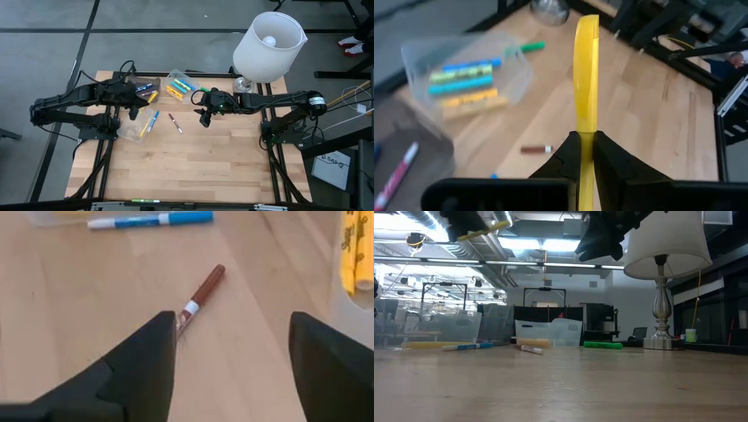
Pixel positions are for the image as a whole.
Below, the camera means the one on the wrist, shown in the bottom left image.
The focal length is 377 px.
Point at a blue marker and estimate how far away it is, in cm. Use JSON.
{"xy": [152, 218], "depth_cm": 40.2}
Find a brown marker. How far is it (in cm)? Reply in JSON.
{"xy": [200, 290], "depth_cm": 35.2}
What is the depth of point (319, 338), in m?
0.087
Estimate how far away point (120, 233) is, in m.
0.406
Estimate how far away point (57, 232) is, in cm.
41.5
